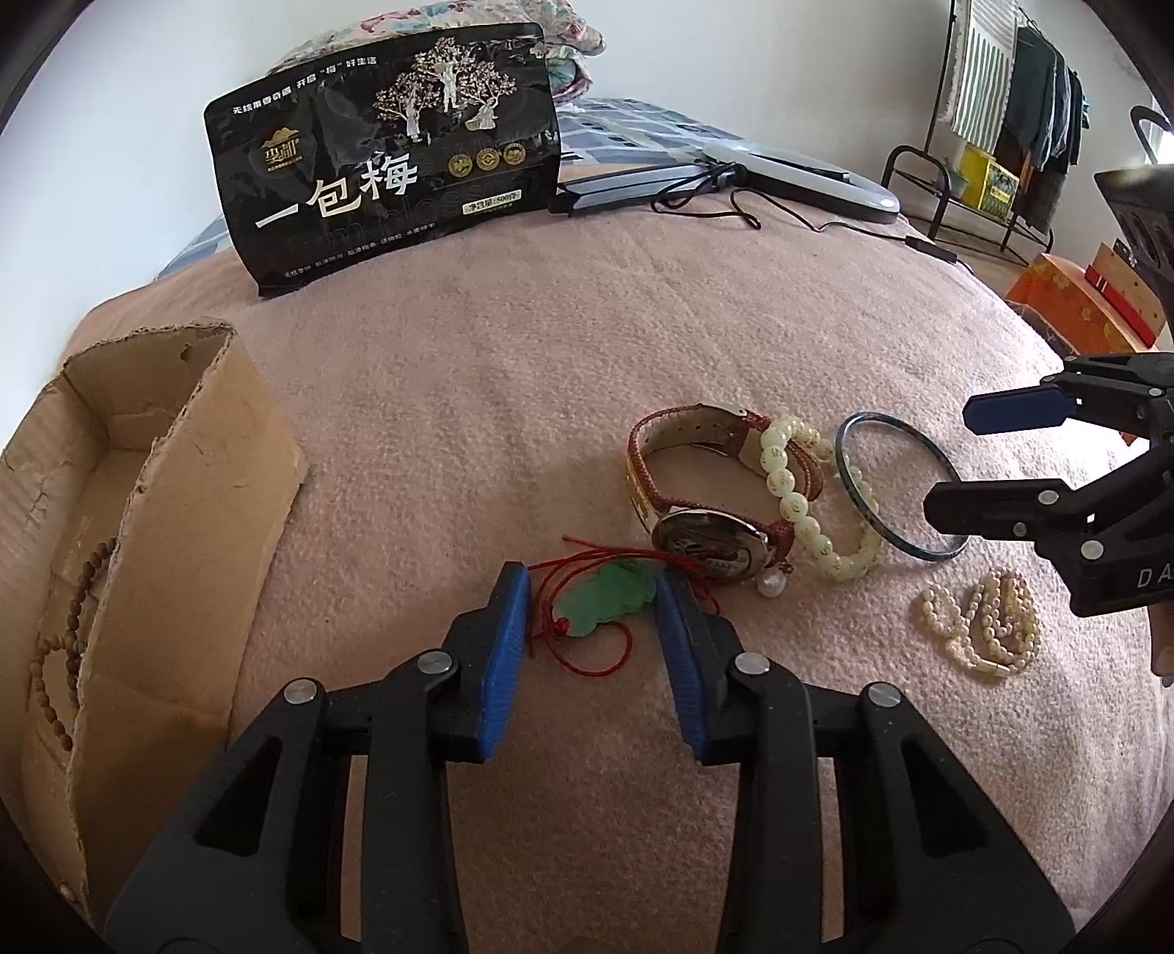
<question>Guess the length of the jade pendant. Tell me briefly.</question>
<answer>33 mm or so.</answer>
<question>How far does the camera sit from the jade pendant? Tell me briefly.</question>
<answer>That's 116 mm.</answer>
